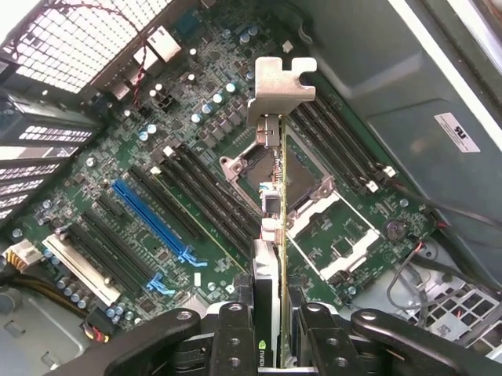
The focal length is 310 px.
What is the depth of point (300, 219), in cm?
28.9
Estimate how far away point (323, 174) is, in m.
0.29
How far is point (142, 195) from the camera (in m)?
0.29
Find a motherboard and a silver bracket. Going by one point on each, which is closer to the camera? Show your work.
Motherboard: pixel (159, 205), depth ≈ 28.5 cm
Silver bracket: pixel (279, 90), depth ≈ 11.9 cm
Compare the depths: 11.9 < 28.5
Closer: silver bracket
